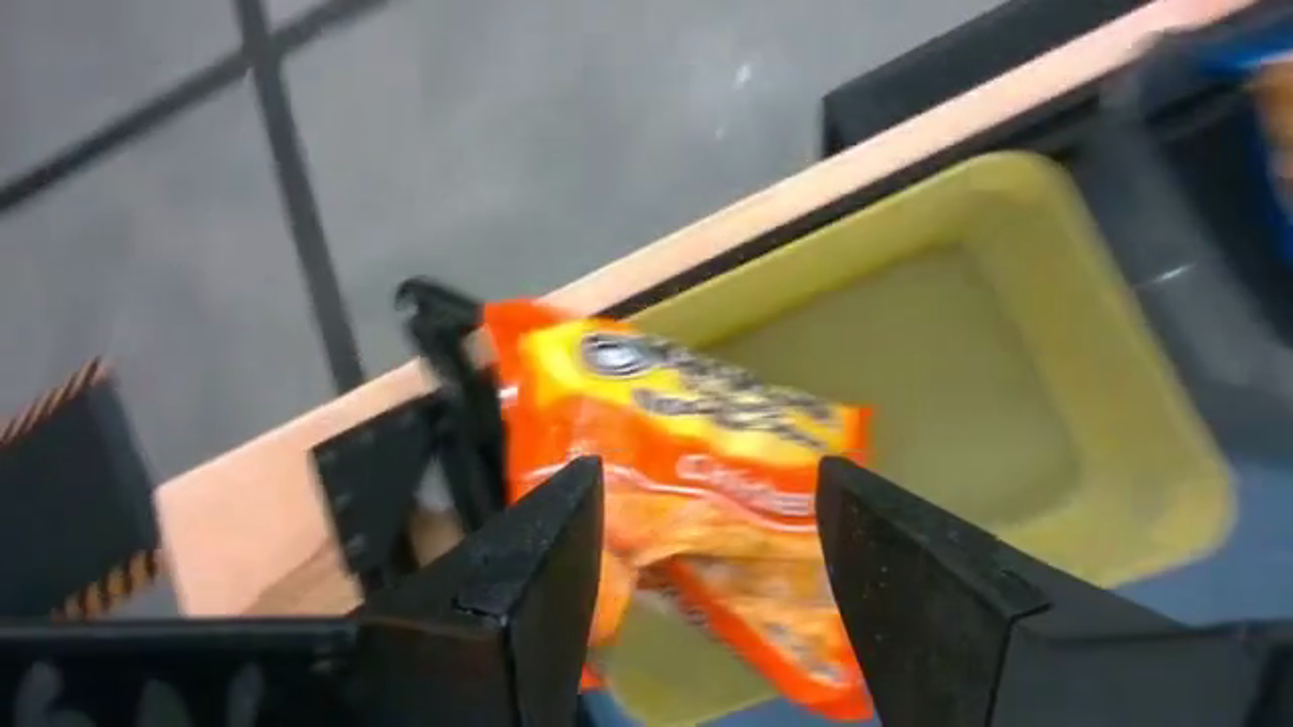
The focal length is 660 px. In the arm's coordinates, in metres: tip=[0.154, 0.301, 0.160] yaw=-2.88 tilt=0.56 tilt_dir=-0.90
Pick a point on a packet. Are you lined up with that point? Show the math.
Packet: pixel (712, 441)
Spot straight below the gripper: (757, 481)
Error right in the image ≈ -0.011 m
Error up in the image ≈ 0.011 m
Image right, in the arm's axes = (cos(yaw), sin(yaw)) = (cos(-2.88), sin(-2.88)) = (-0.966, -0.259)
Image up, in the arm's axes = (-sin(yaw), cos(yaw)) = (0.259, -0.966)
Move = error right × image right + error up × image up = -0.011 × (-0.966, -0.259) + 0.011 × (0.259, -0.966) = (0.013, -0.008) m
Target = tip + move = (0.154, 0.301) + (0.013, -0.008) = (0.167, 0.293) m
Distance to move = √(0.013² + (-0.008)²) = 0.015 m
Lined up (within 0.02 m)? 0.015 < 0.02, so yes
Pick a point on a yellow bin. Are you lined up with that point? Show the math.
Yellow bin: pixel (944, 312)
Spot straight below the gripper: (757, 481)
Error right in the image ≈ 0.067 m
Error up in the image ≈ 0.065 m
Image right, in the arm's axes = (cos(yaw), sin(yaw)) = (cos(-2.88), sin(-2.88)) = (-0.966, -0.259)
Image up, in the arm's axes = (-sin(yaw), cos(yaw)) = (0.259, -0.966)
Move = error right × image right + error up × image up = 0.067 × (-0.966, -0.259) + 0.065 × (0.259, -0.966) = (-0.048, -0.080) m
Target = tip + move = (0.154, 0.301) + (-0.048, -0.080) = (0.106, 0.221) m
Distance to move = √((-0.048)² + (-0.080)²) = 0.093 m
Lined up (within 0.02 m)? 0.093 ≥ 0.02, so no
